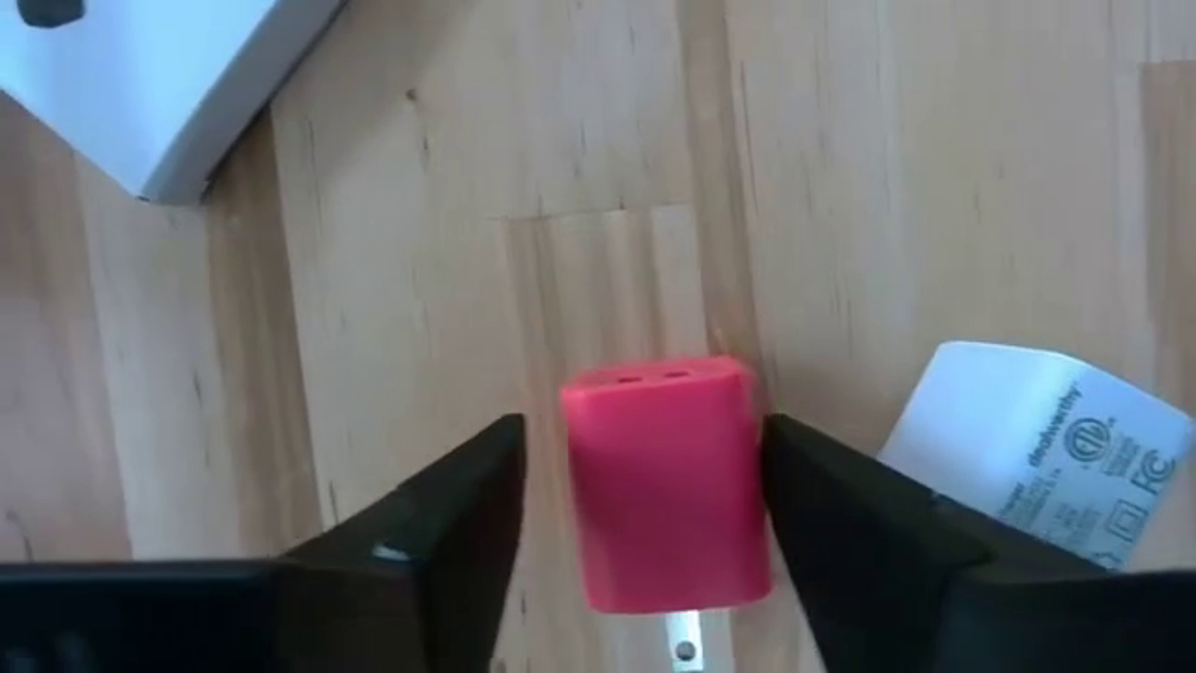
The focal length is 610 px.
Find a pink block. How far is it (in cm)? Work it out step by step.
Pixel: (662, 419)
Edges: (574, 496), (758, 478)
Size in pixels = sqrt((758 - 574)^2 + (496 - 478)^2) = 185 px
True size: about 3.0 cm
Depth = focal length * true size / size in pixels = 610 * 3.0 / 185 = 9.9 cm
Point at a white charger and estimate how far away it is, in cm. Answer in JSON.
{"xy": [1028, 432], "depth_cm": 9.1}
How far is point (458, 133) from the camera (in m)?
0.13
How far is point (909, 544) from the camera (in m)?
0.07
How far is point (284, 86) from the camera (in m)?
0.13
